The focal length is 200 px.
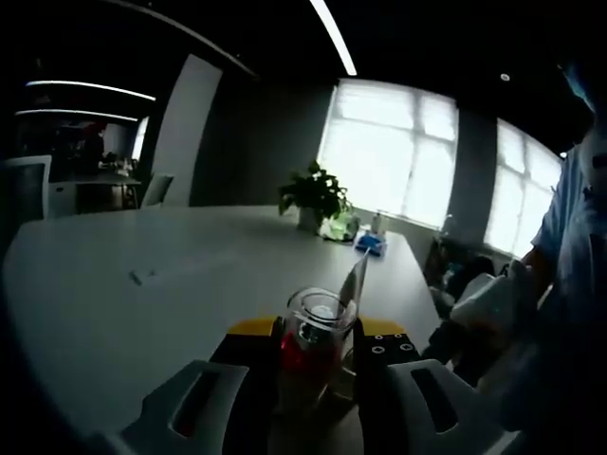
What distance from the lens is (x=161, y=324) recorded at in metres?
0.21

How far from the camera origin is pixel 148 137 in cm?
192.7

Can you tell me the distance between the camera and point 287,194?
1.11 metres

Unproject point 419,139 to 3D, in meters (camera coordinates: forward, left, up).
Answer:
(2.052, -1.402, 1.093)

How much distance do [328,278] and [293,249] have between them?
21.0cm

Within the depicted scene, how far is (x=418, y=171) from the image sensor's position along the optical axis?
2.11 meters

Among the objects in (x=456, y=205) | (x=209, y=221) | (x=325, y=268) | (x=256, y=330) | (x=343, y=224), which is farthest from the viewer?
(x=456, y=205)

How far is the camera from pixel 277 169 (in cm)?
268.8

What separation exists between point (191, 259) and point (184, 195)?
2615mm

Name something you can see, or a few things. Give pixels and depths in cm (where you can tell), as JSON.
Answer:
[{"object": "potted plant", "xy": [312, 195], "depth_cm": 104.6}, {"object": "red band", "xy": [310, 347]}]

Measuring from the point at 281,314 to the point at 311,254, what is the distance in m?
0.38

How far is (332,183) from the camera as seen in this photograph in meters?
1.09

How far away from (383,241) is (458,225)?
183.2 cm

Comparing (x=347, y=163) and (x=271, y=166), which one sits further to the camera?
(x=271, y=166)

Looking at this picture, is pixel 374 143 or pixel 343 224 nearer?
pixel 343 224

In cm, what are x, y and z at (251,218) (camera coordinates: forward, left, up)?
(105.1, 29.6, 4.9)

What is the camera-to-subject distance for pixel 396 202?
225.3 cm

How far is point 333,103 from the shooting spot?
2.38 metres
